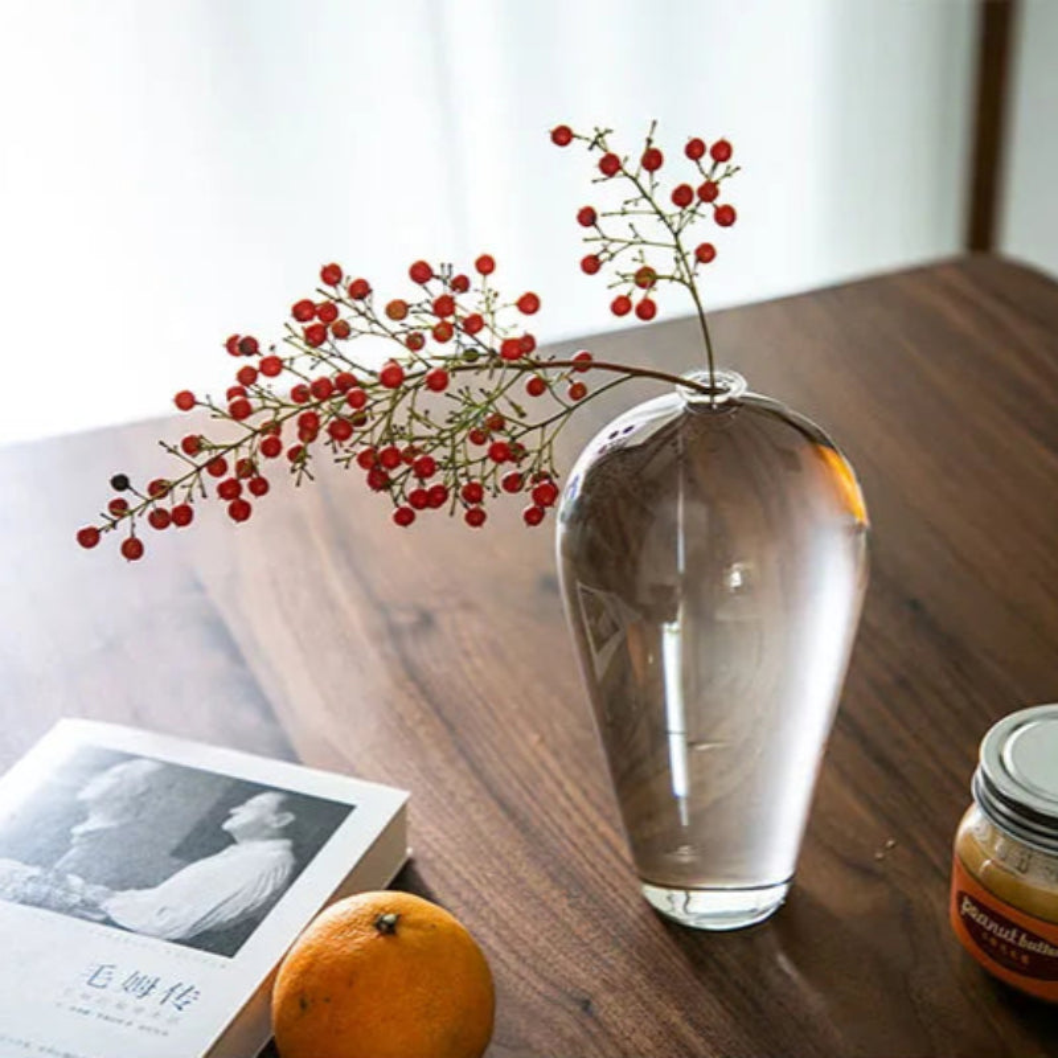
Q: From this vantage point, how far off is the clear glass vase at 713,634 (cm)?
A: 110.7 cm
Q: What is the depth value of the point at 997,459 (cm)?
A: 151.4 cm
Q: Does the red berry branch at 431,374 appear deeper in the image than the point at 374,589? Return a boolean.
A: false
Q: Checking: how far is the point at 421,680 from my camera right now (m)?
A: 1.349 m
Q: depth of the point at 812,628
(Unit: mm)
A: 1112 mm
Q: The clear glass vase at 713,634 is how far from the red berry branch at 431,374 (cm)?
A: 16.4 cm
